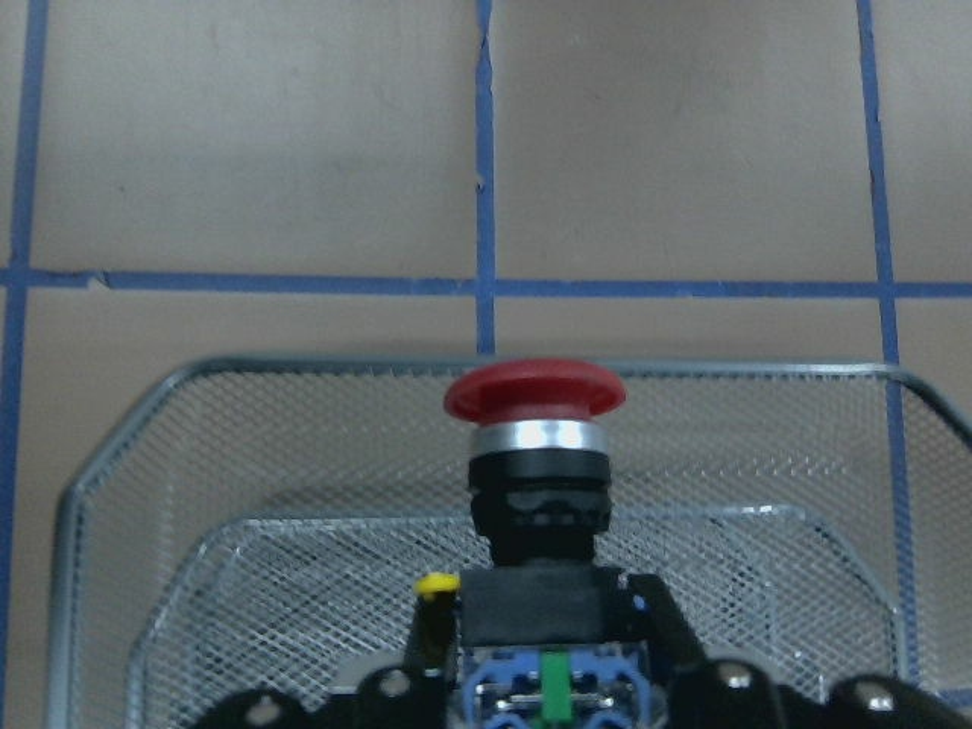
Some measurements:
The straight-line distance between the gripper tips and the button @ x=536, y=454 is 4cm.
